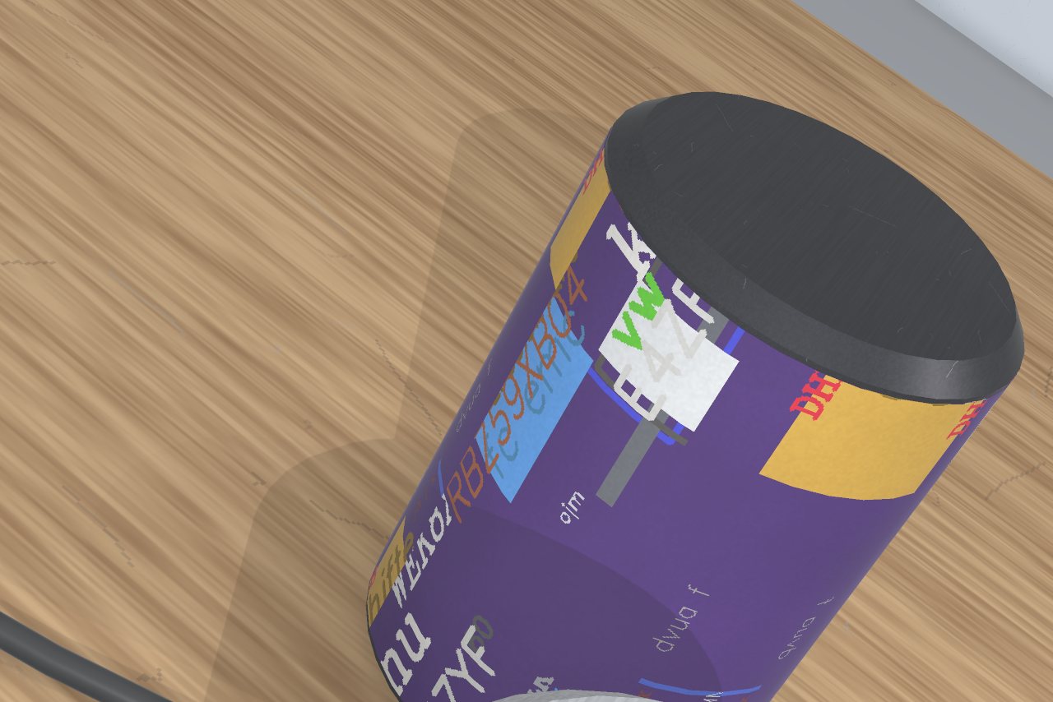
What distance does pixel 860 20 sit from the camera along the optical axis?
273.8 cm

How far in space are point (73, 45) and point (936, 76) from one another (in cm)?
237.8

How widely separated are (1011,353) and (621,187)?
65 millimetres

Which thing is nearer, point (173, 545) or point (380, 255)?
point (173, 545)

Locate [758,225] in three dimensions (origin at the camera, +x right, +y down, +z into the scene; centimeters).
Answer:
(3.5, -1.9, 27.6)

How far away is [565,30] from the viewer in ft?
1.883

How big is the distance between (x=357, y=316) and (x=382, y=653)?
4.17 inches

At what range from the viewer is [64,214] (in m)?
0.394

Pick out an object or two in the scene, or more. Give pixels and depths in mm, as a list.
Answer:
- can (695,417): 270 mm

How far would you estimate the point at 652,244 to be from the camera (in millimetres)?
267

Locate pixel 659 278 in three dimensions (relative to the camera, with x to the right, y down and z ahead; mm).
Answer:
(19, -10, 267)

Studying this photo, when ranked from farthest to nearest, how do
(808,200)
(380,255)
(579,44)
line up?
(579,44)
(380,255)
(808,200)

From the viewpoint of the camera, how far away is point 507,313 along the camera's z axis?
0.437 m

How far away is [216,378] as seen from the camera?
37.4 centimetres

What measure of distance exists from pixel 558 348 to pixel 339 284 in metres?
0.142

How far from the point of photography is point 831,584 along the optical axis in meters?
0.293

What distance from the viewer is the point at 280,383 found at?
38.1 centimetres
